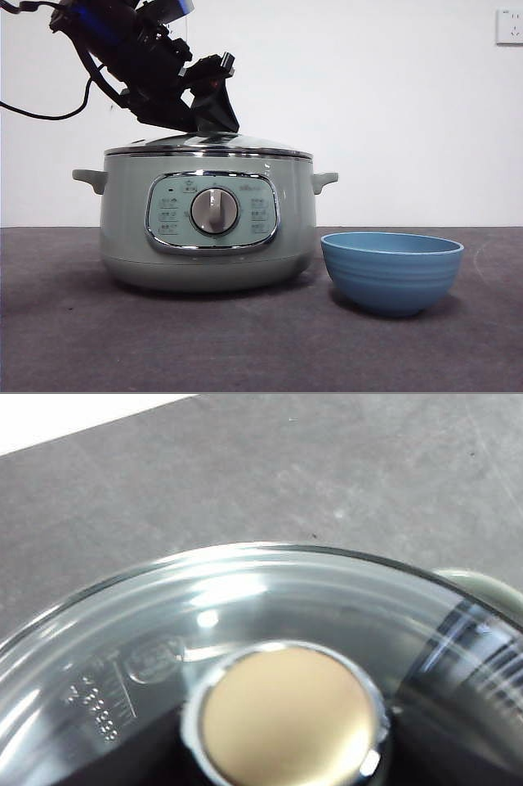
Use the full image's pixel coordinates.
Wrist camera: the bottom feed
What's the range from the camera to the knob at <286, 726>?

9.7cm from the camera.

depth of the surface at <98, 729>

17.2cm.

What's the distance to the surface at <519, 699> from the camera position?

It's 15.4cm away.

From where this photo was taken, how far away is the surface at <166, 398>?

It's 61.3cm away.

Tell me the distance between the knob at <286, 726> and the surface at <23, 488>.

Approximately 48.1cm.

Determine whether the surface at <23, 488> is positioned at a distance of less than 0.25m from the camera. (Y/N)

N

